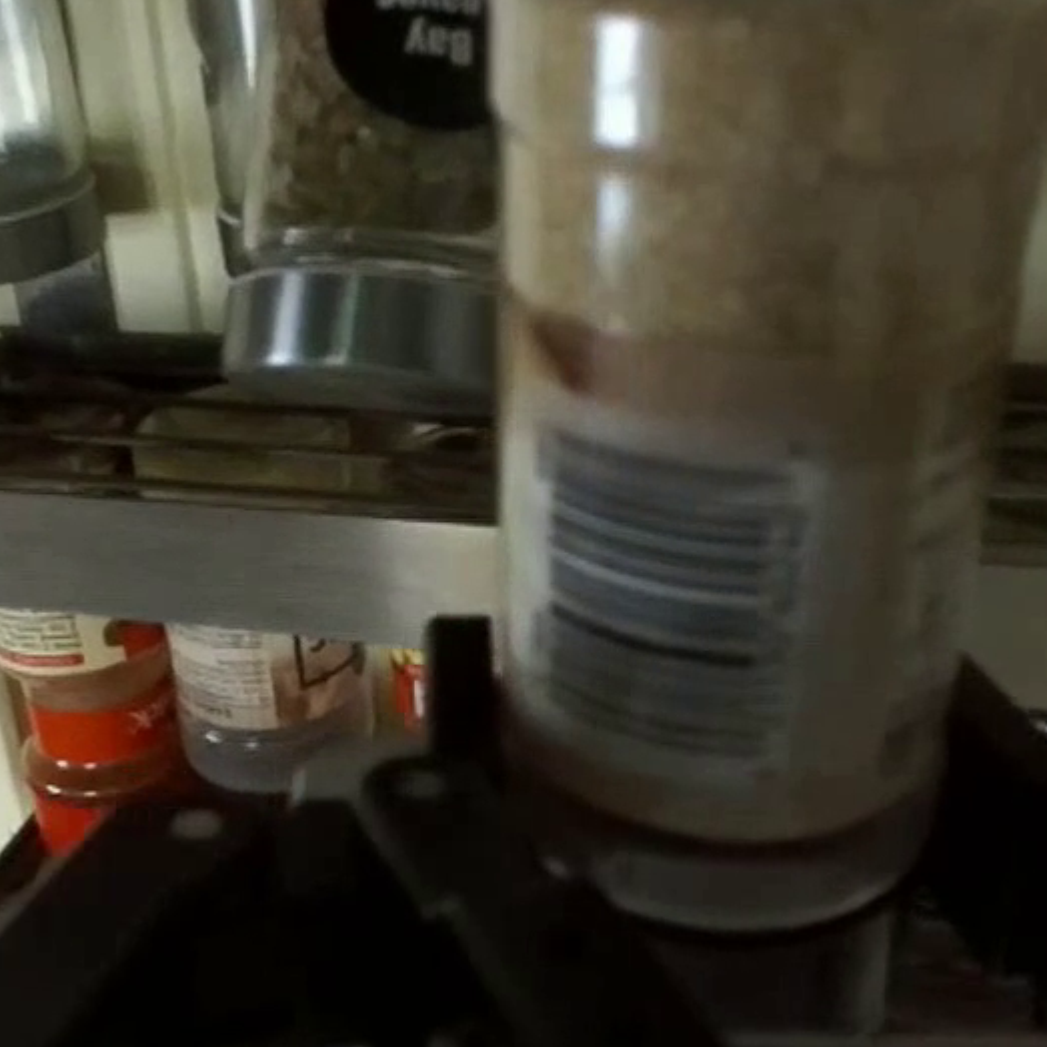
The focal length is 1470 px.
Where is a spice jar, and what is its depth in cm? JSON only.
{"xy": [773, 69], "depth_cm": 9.9}
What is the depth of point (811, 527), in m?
0.12
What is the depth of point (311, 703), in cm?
31.9
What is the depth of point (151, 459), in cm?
29.6
